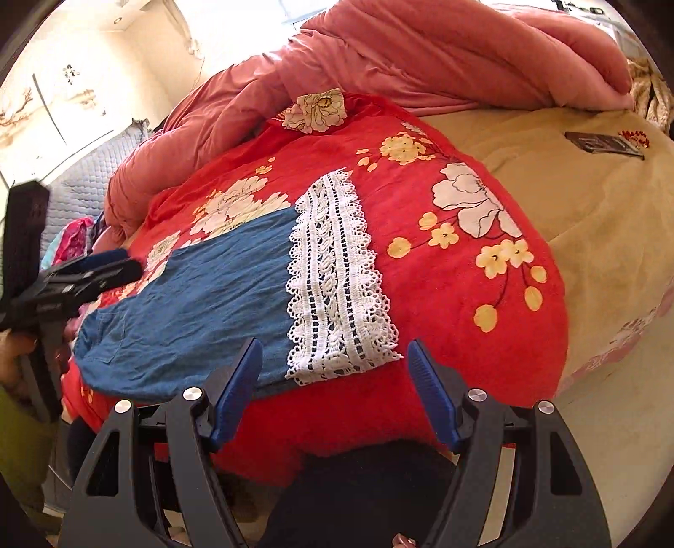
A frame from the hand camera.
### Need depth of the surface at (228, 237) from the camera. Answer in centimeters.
I'd say 30.6 cm.

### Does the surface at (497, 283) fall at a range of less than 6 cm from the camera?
no

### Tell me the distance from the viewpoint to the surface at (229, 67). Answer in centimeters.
The surface at (229, 67) sits about 56.8 cm away.

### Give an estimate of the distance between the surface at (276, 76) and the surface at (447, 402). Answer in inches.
My estimate is 26.2 in.

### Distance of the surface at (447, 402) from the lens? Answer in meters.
The surface at (447, 402) sits about 0.070 m away.

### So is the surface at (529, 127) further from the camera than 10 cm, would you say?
yes

